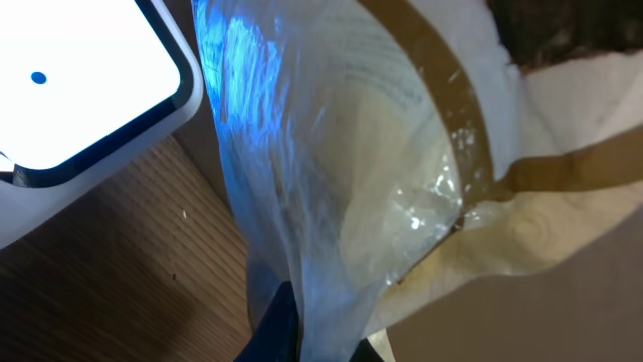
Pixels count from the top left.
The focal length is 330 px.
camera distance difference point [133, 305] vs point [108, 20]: 0.069 metres
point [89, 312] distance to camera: 0.174 metres
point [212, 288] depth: 0.250 metres
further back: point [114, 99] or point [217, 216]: Point [217, 216]
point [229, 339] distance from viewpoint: 0.255 metres
